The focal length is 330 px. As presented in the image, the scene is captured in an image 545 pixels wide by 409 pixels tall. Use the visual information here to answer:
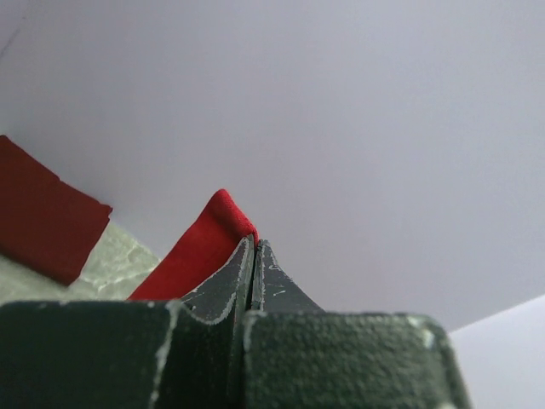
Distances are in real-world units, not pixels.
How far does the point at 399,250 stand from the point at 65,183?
74.8 centimetres

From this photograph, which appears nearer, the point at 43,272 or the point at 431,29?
the point at 431,29

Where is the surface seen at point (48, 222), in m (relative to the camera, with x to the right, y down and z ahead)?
(-0.400, 0.029, 0.594)

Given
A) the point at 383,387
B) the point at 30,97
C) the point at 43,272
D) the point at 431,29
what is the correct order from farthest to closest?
the point at 30,97 > the point at 43,272 > the point at 431,29 > the point at 383,387

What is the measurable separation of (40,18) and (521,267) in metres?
1.103

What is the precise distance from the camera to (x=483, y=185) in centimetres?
67.4

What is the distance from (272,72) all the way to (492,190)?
0.508 meters

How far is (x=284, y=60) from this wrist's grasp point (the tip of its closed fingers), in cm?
47.7

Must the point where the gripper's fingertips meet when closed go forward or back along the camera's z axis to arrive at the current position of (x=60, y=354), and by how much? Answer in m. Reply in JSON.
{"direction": "back", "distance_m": 0.119}

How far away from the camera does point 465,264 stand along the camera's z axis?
79.7 cm

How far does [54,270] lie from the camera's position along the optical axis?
0.556m

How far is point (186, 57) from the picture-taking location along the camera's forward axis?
1.808 feet

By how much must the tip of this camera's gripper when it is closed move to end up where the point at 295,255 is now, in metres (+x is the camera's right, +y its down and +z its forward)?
(0.062, 0.097, 0.643)

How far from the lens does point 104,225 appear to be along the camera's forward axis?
0.689 meters

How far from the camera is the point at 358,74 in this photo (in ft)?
1.834

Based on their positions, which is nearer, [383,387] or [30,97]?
[383,387]

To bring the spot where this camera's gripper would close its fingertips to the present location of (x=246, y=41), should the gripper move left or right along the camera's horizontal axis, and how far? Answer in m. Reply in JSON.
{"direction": "left", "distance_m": 0.034}

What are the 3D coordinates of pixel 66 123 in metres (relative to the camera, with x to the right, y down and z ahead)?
(-0.387, -0.156, 0.624)

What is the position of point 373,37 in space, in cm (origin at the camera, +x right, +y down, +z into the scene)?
(16.3, -27.0, 52.7)

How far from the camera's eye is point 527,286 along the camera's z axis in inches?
32.81

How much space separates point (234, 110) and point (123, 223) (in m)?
0.376

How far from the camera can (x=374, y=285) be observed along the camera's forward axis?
84.5 centimetres

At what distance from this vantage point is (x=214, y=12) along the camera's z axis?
51.2cm

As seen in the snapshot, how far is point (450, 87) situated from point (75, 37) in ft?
2.076

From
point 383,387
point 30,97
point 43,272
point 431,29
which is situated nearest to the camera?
point 383,387

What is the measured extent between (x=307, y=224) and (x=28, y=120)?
0.588 metres

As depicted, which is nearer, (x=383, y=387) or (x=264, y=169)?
(x=383, y=387)
